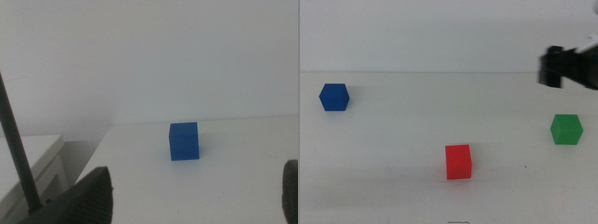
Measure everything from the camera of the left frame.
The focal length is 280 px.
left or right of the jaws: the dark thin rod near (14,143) left
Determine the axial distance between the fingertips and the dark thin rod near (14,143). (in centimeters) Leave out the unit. 26.2
